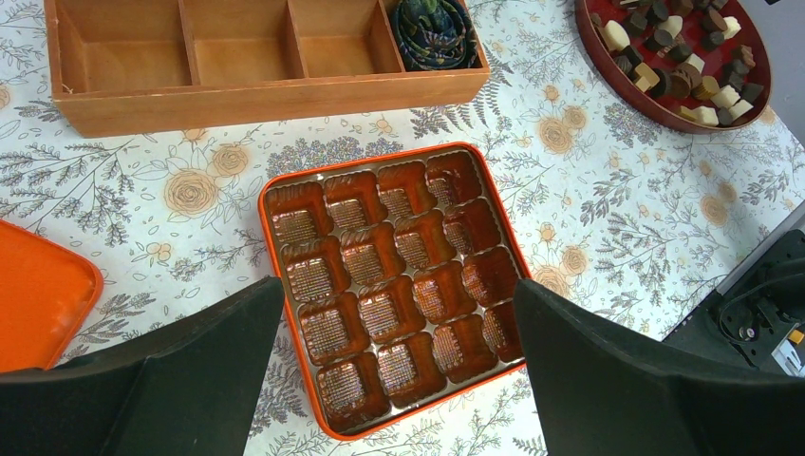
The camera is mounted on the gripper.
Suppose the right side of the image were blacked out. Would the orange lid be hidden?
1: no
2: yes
1
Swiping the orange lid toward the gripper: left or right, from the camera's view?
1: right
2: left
1
